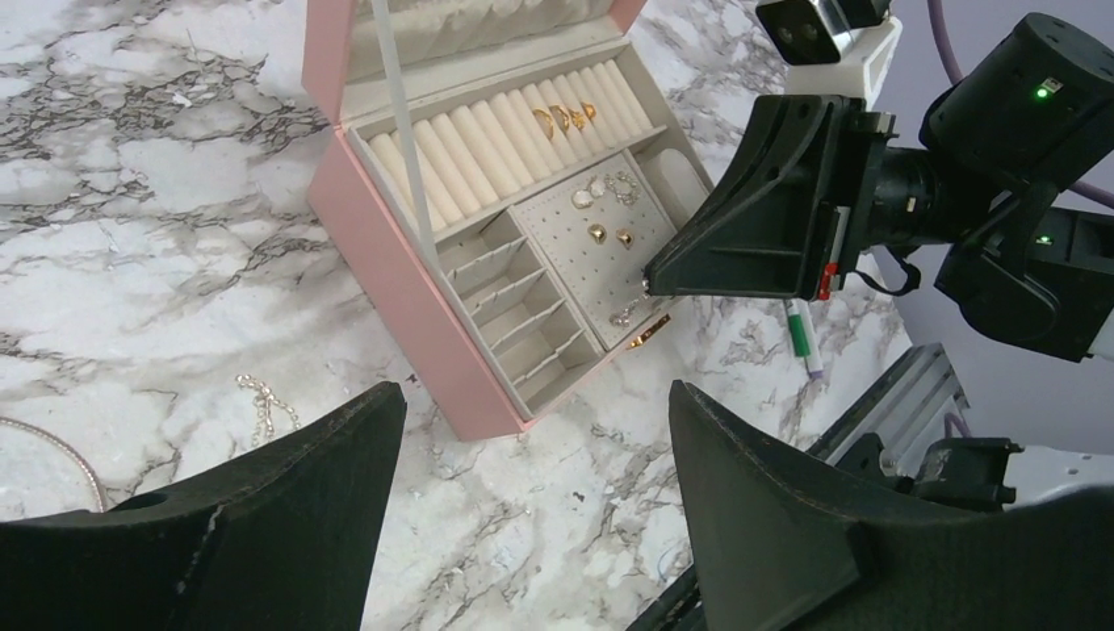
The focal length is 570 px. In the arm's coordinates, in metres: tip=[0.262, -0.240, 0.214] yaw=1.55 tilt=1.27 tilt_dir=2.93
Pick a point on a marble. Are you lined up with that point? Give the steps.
Marble: at (179, 285)
Spot straight below the gripper: (349, 462)
Gap right in the image ≈ -0.095 m
Gap up in the image ≈ 0.080 m
Image right, in the arm's axes = (cos(yaw), sin(yaw)) = (cos(1.55), sin(1.55)) = (0.021, 1.000)
Image up, in the arm's axes = (-sin(yaw), cos(yaw)) = (-1.000, 0.021)
Move = gap right × image right + gap up × image up = -0.095 × (0.021, 1.000) + 0.080 × (-1.000, 0.021) = (-0.082, -0.093) m
Goal = tip + move = (0.262, -0.240) + (-0.082, -0.093) = (0.180, -0.333) m
Distance to move = √((-0.082)² + (-0.093)²) = 0.124 m
Lined up (within 0.02 m)? 0.124 ≥ 0.02, so no
